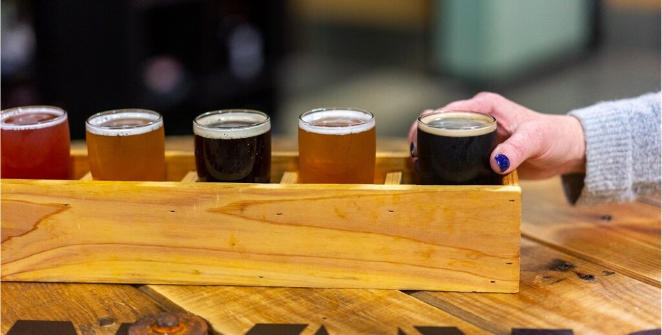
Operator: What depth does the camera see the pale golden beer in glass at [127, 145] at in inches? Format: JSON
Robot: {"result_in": 34.0}
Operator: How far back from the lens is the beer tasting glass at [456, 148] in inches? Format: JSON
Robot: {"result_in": 32.4}
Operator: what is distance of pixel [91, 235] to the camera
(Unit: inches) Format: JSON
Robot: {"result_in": 33.4}
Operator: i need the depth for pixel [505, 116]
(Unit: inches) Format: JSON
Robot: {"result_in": 36.4}
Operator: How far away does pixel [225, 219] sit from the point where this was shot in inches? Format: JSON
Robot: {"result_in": 32.6}
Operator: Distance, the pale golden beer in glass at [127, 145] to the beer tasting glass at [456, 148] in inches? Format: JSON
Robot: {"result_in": 10.1}
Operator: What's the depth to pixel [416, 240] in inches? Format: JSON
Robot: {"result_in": 32.2}
